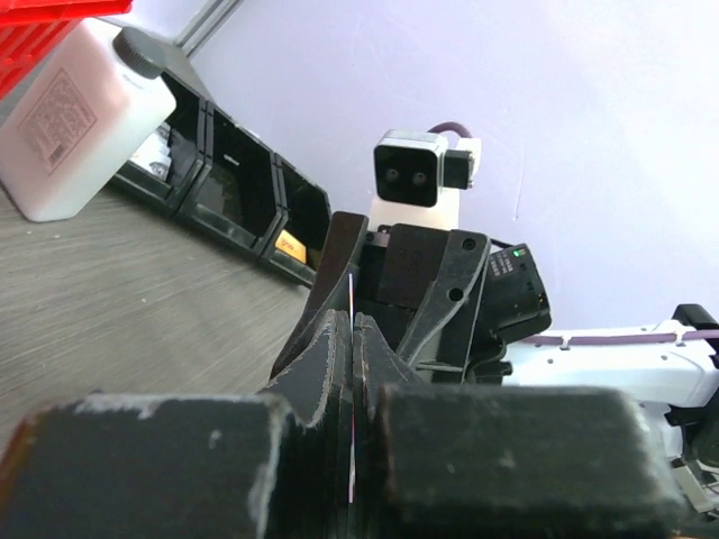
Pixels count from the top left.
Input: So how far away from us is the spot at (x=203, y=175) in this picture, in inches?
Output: 19.1 inches
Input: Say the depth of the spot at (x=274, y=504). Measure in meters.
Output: 0.039 meters
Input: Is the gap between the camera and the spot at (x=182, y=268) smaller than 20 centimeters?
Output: No
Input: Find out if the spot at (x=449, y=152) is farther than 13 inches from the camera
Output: No
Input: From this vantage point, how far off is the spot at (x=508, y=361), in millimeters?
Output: 353 millimeters
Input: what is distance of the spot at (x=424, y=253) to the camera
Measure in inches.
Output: 10.0 inches
